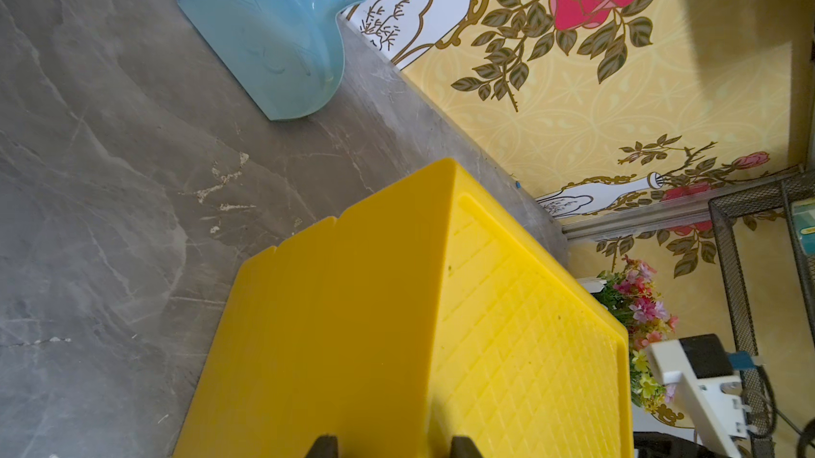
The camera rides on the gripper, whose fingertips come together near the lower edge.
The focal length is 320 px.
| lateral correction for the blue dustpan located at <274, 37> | left |
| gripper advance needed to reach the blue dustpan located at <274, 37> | 0.312 m |
